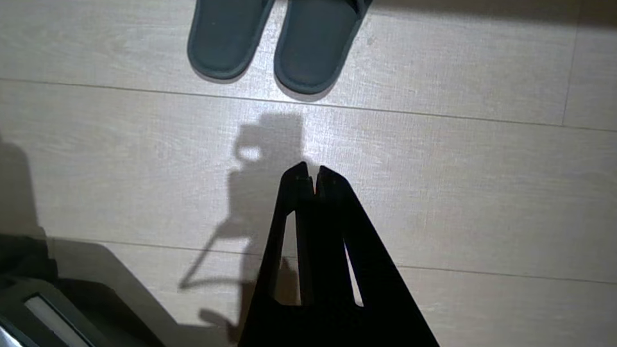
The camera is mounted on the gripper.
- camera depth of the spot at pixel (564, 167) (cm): 54.4
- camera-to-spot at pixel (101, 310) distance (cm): 52.0
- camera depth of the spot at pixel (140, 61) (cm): 50.5
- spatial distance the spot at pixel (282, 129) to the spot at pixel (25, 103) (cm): 32.5
